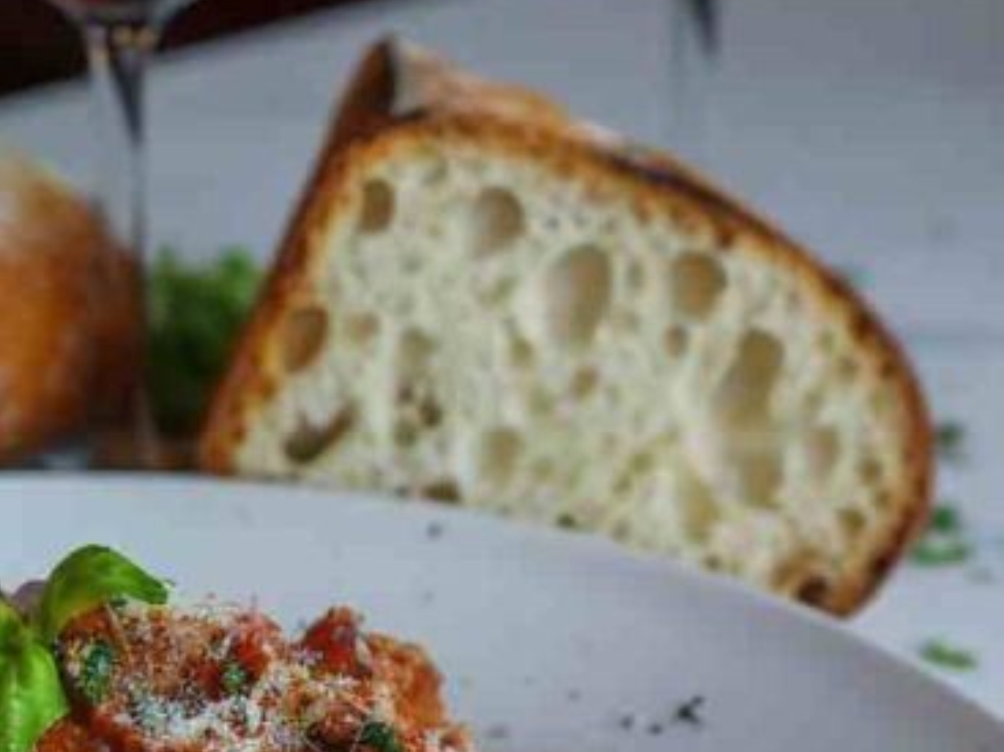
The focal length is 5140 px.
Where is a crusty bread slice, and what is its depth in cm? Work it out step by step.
Pixel: (570, 343)
Edges: (285, 233), (926, 482)
Apparent span = √((926 - 285)² + (482 - 233)²) = 688 px
True span ≈ 10.6 cm
Depth = focal length × true span / apparent span = 5140 × 10.6 / 688 = 79.2 cm
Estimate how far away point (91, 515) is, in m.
0.747
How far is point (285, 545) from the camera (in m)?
0.737
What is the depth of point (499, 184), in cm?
79.4
